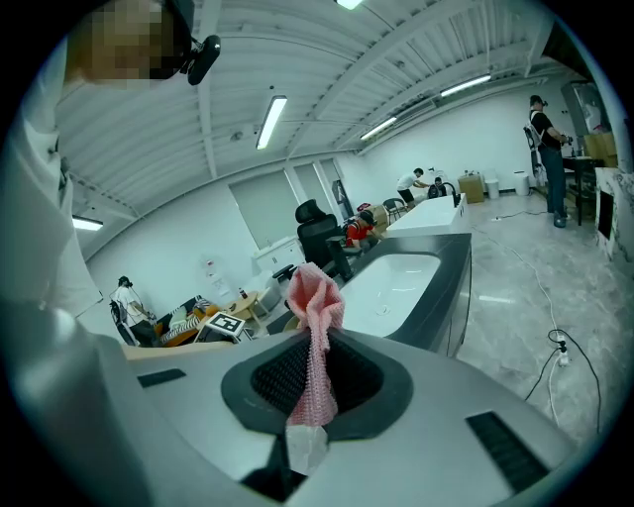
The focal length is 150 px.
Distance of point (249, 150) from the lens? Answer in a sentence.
In camera coordinates, point (249, 150) has a depth of 255 centimeters.
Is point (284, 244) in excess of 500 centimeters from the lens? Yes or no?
No
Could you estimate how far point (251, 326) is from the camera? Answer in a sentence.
The depth of point (251, 326) is 199 centimeters.
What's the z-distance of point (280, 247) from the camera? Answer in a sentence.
From the lens, point (280, 247) is about 308 centimeters away.
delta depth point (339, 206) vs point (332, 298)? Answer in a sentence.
The difference in camera distance, point (339, 206) minus point (332, 298), is 440 centimeters.
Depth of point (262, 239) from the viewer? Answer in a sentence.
Along the camera's viewing axis, point (262, 239) is 335 centimeters out.
